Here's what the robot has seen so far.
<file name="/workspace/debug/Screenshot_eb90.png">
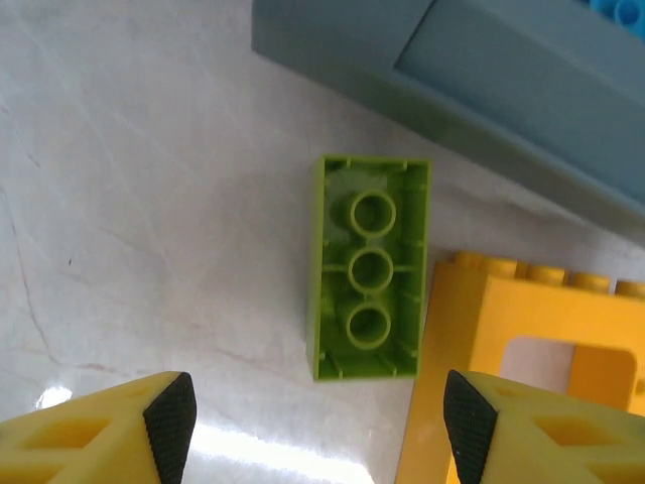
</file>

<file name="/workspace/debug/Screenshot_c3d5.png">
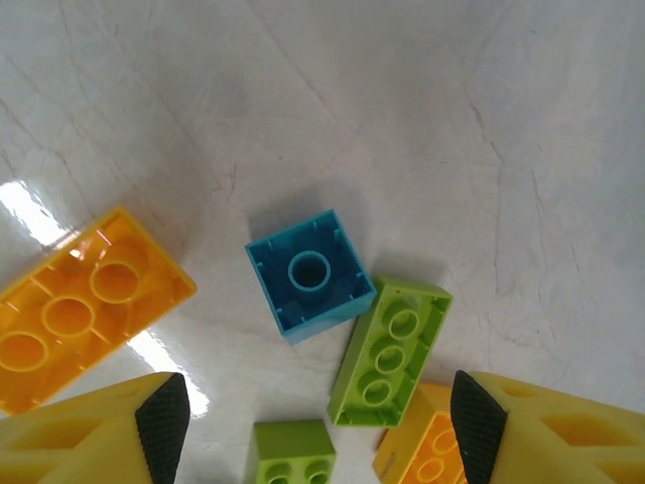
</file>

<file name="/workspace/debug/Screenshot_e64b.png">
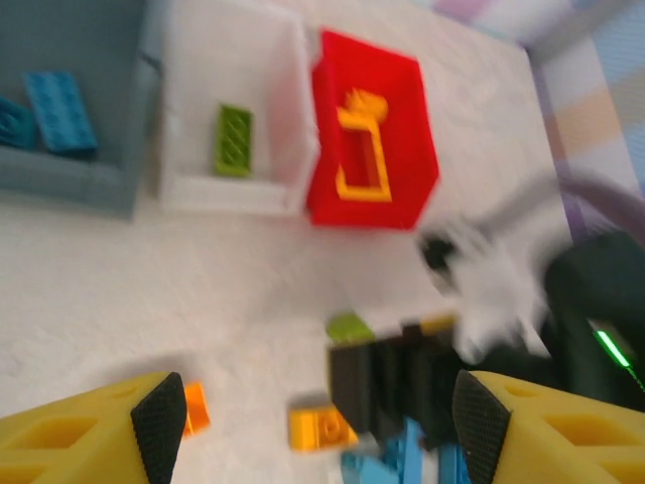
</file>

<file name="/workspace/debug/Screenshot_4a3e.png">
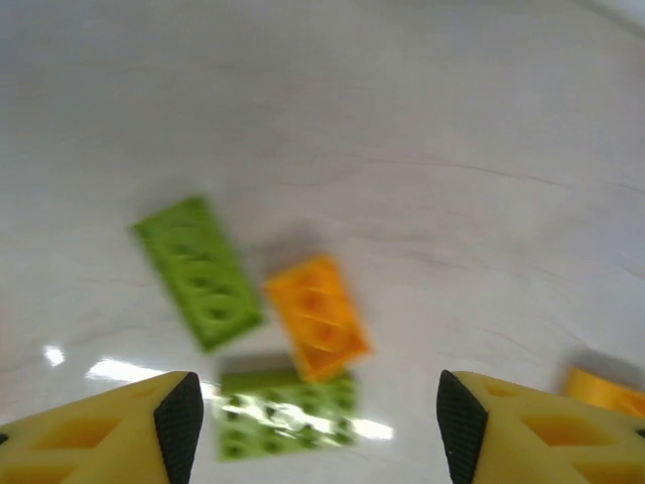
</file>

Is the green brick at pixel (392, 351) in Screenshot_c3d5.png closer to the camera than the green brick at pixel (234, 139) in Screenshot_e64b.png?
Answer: yes
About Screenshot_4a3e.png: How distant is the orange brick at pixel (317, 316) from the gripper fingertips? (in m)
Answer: about 0.077 meters
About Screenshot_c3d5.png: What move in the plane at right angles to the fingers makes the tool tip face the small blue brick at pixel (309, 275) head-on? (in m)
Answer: left 0.003 meters / up 0.005 meters
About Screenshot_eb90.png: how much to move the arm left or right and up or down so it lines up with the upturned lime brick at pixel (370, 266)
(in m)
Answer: right 0.015 meters / up 0.015 meters
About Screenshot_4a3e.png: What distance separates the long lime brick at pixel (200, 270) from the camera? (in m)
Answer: about 0.167 meters
